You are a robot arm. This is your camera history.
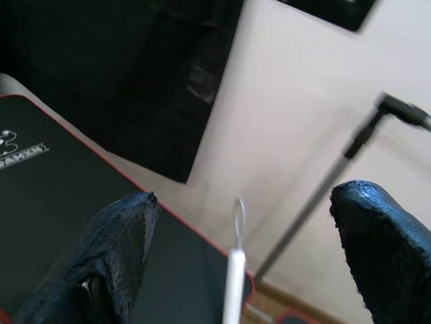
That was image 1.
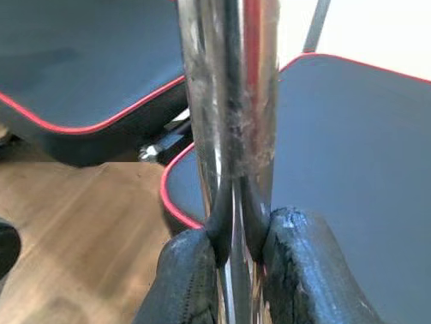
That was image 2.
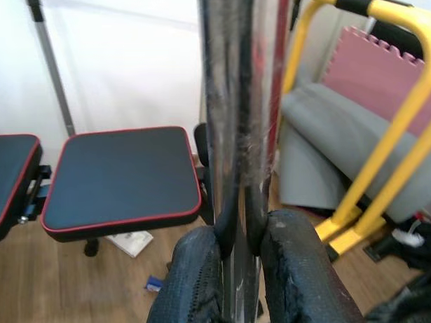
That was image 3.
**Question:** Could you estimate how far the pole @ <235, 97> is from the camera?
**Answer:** In this image, the depth of the pole @ <235, 97> is roughly 6.3 cm.

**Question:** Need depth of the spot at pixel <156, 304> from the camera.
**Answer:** Measured from the camera, the spot at pixel <156, 304> is 6.4 cm away.

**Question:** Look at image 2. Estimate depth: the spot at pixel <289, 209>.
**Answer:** The z-distance from the camera to the spot at pixel <289, 209> is 8.8 cm.

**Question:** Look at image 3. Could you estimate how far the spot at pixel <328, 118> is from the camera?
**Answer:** The estimated depth of the spot at pixel <328, 118> from the camera is 97.3 cm.

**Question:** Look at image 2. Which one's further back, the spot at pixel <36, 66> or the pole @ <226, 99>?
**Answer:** Looking at the spot at pixel <36, 66> and the pole @ <226, 99>, the one further back is the spot at pixel <36, 66>.

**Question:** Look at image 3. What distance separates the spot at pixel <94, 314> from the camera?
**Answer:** The spot at pixel <94, 314> appears at a camera distance of 85.4 cm.

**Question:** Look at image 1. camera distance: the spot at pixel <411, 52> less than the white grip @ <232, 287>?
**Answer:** Nope.

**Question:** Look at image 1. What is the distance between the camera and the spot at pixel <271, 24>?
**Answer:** The spot at pixel <271, 24> sits 52.1 cm from the camera.

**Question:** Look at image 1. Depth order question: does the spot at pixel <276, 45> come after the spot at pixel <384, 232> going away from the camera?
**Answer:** Yep.

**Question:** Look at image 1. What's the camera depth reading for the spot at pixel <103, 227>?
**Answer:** Relative to the camera, the spot at pixel <103, 227> sits at a depth of 7.2 cm.

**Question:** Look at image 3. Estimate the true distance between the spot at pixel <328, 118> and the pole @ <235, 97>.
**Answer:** The direct distance between the spot at pixel <328, 118> and the pole @ <235, 97> works out to 99.7 cm.

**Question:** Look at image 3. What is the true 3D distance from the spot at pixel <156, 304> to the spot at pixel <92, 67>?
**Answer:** distance from the spot at pixel <156, 304> to the spot at pixel <92, 67> is roughly 99.3 cm

